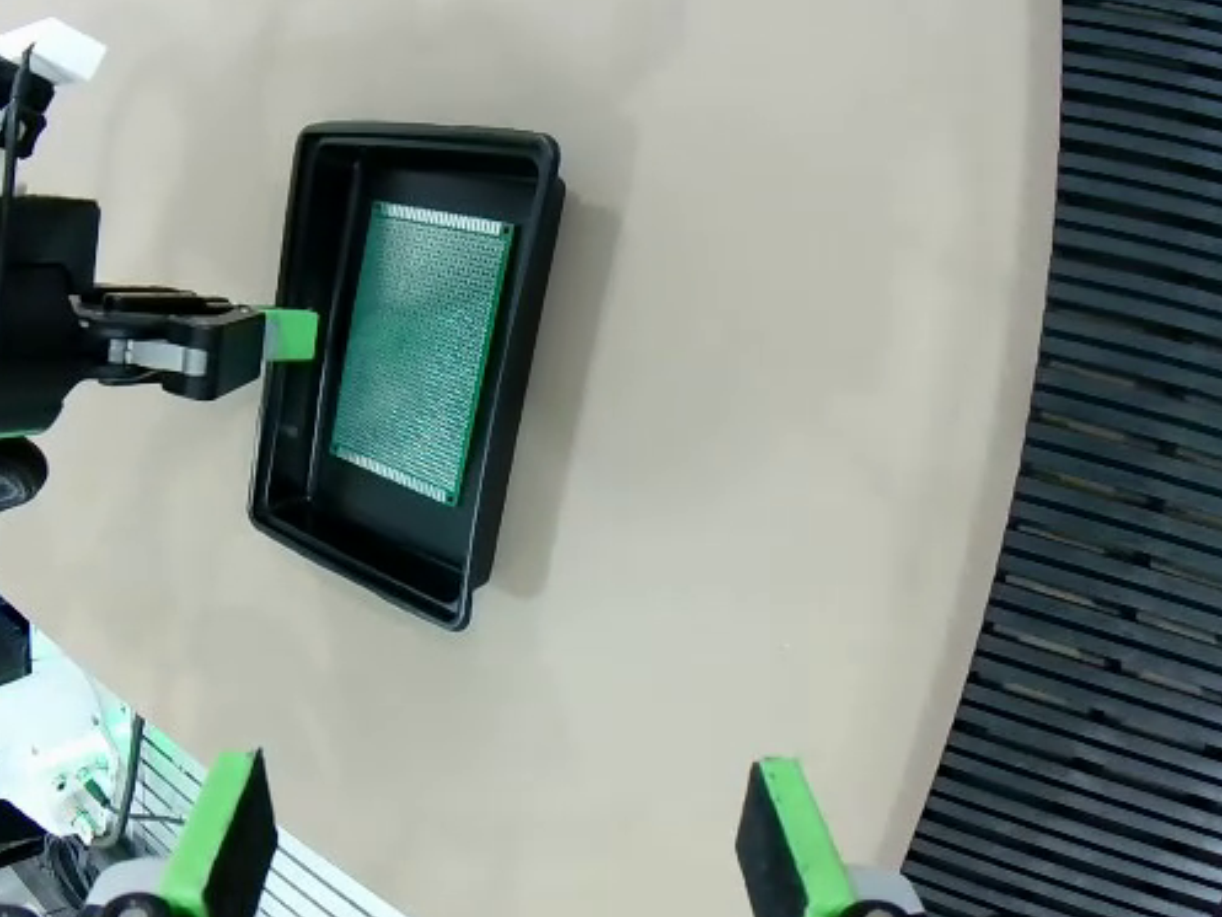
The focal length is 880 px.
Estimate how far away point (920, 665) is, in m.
0.27
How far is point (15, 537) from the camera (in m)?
0.66
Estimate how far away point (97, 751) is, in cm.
85.0
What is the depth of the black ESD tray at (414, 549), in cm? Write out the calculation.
True size ≈ 19.0 cm
Edges: (370, 589), (436, 127)
Apparent size = √((436 − 370)² + (589 − 127)²) = 467 px
Depth = focal length × true size / apparent size = 880 × 19.0 / 467 = 35.8 cm
